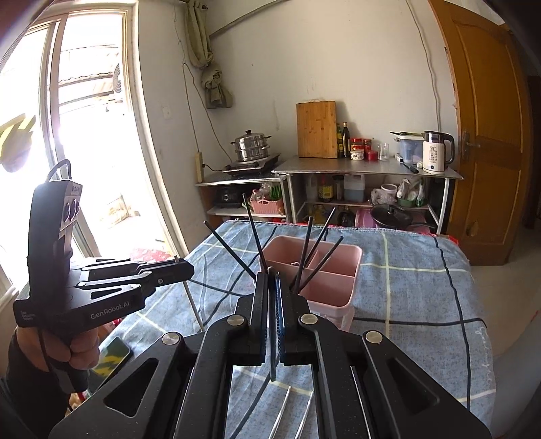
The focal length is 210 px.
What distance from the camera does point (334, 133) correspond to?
52.32 inches

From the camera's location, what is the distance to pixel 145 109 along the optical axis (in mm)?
1015

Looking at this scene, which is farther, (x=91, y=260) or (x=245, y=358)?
(x=91, y=260)

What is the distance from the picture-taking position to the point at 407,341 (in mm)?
246

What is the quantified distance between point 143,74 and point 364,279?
160.4cm

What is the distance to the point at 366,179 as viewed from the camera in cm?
141.5

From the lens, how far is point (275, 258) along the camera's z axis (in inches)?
13.30

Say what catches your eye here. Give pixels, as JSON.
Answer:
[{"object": "thin black chopstick", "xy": [272, 368]}]

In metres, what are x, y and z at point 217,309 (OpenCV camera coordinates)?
(-0.104, 0.169, 0.392)

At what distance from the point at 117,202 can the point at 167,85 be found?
3036 millimetres

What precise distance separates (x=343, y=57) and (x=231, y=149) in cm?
123.9

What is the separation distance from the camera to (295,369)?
0.259 m

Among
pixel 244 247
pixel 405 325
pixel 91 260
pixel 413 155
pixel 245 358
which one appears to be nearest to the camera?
pixel 245 358

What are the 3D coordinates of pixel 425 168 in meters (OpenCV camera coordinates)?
(0.882, -0.328, 0.893)

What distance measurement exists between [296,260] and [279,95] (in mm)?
1515

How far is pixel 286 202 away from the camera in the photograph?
1336 millimetres

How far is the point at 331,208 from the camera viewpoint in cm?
162.0

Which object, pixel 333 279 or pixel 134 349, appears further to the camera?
pixel 134 349
